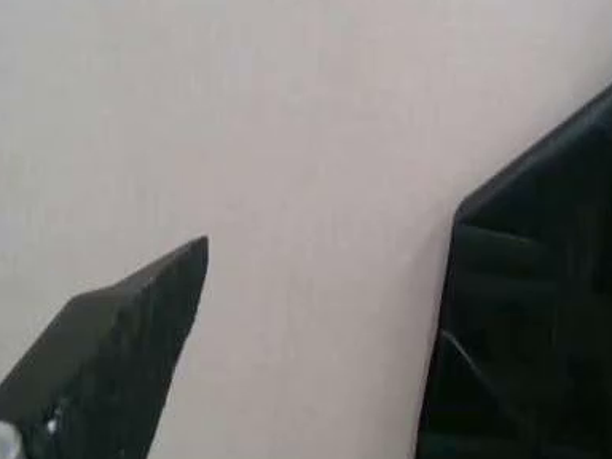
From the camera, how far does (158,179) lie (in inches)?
14.41

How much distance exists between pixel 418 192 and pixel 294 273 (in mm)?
98

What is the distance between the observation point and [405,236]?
0.363m

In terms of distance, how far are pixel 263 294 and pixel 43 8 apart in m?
0.193

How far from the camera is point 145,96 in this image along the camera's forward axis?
35.7 centimetres

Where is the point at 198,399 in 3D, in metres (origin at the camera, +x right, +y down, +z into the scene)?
(-0.078, 0.094, 0.393)

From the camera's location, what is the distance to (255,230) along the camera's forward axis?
368 mm

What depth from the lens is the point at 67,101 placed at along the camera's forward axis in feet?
1.184

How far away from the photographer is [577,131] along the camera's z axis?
0.326 metres

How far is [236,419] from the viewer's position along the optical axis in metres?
0.393

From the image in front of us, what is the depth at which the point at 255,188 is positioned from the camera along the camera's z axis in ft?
1.192

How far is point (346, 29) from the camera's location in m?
0.341

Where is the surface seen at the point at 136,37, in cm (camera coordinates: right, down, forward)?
(-10.6, -9.2, 35.1)

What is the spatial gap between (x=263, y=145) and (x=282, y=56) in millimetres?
46

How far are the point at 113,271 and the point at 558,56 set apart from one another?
0.326m

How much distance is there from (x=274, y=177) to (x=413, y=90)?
104 millimetres

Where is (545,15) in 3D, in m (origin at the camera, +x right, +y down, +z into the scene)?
(0.160, -0.108, 0.331)

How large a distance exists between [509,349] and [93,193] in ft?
0.975
